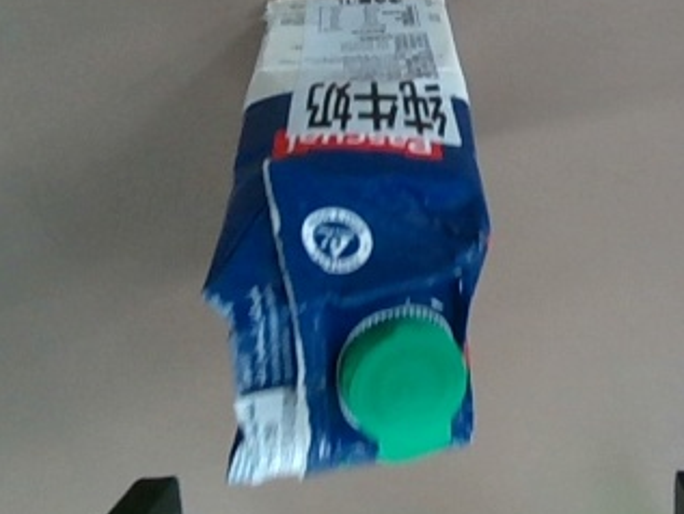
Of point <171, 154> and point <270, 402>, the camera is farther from point <171, 154>.
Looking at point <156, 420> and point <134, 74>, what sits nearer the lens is point <134, 74>.
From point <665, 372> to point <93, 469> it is 0.332 m.
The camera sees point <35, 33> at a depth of 0.368 m.
